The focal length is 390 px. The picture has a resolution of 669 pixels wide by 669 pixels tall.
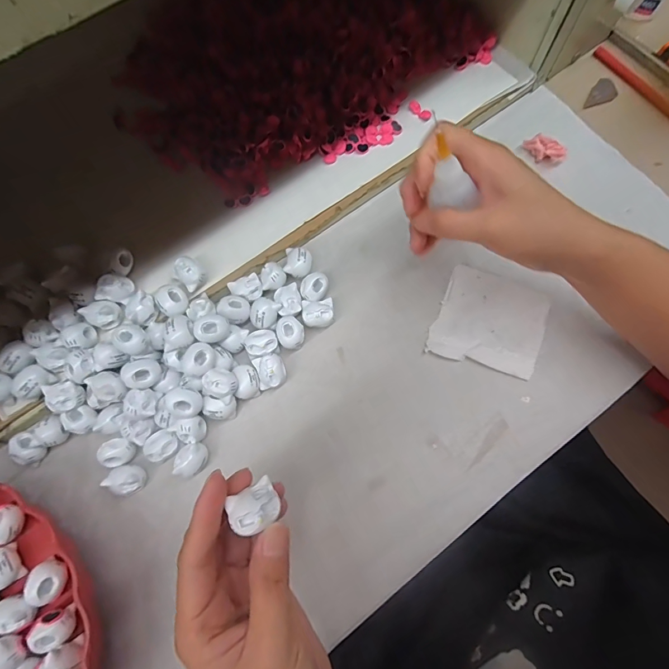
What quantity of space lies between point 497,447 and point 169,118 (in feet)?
1.288

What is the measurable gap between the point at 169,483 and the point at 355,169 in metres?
0.302

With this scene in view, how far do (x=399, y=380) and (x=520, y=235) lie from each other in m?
0.135

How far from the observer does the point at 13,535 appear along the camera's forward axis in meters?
0.266

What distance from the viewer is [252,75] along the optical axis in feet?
1.116

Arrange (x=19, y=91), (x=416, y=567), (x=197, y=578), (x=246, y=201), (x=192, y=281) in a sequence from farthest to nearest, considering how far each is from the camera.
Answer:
(x=19, y=91)
(x=246, y=201)
(x=192, y=281)
(x=416, y=567)
(x=197, y=578)

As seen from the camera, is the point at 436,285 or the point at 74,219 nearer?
the point at 436,285

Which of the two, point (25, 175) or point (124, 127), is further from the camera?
point (25, 175)

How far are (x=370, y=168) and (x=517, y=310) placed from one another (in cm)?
17.7

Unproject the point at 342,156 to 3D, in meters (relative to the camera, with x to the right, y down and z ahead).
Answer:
(0.008, -0.158, 0.342)

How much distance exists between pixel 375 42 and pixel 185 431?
1.211ft

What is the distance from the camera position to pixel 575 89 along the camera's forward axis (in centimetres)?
40.4

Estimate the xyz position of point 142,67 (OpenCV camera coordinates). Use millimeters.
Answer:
(-182, -253, 365)

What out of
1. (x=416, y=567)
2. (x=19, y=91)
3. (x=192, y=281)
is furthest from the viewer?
(x=19, y=91)

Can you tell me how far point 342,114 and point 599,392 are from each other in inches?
11.95

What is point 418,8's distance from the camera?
0.365m

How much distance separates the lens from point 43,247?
0.392m

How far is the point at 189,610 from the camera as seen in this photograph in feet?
0.580

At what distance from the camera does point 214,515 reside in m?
0.185

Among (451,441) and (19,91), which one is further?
(19,91)

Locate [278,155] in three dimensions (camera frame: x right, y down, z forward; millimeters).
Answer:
(-50, -157, 340)

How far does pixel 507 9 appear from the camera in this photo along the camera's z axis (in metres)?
0.338

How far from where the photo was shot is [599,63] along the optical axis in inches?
15.03
